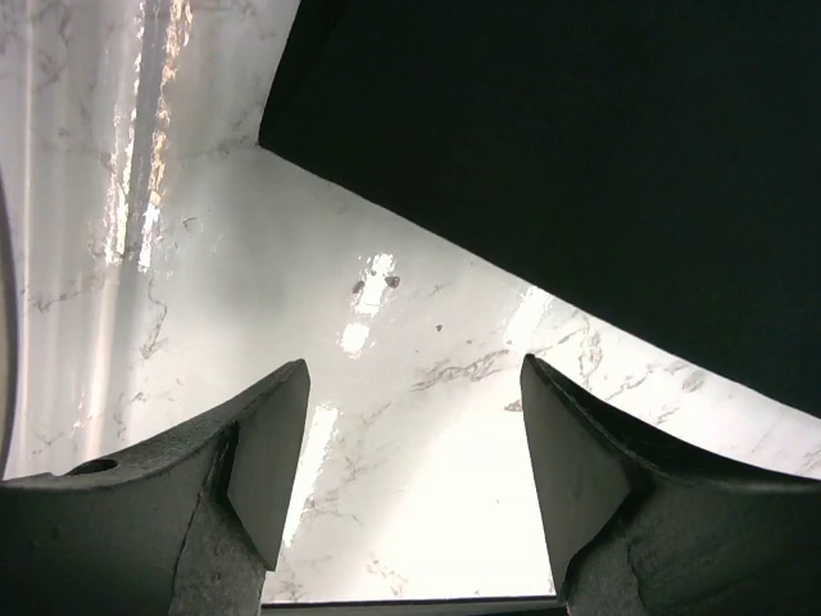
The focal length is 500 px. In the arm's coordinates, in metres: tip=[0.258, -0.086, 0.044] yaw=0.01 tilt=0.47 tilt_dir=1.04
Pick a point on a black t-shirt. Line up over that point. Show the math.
Black t-shirt: pixel (577, 154)
Where the gripper would land: (387, 317)
Offset right in the image ≈ 0.066 m
Offset up in the image ≈ 0.054 m
Image right, in the arm's axes = (cos(yaw), sin(yaw)) = (cos(0.01), sin(0.01)) = (1.000, 0.010)
Image up, in the arm's axes = (-sin(yaw), cos(yaw)) = (-0.010, 1.000)
Move = offset right × image right + offset up × image up = 0.066 × (1.000, 0.010) + 0.054 × (-0.010, 1.000) = (0.065, 0.055) m
Goal = tip + move = (0.258, -0.086) + (0.065, 0.055) = (0.323, -0.031) m
Distance to move = √(0.065² + 0.055²) = 0.085 m
Lined up already (within 0.02 m)? 0.085 ≥ 0.02, so no
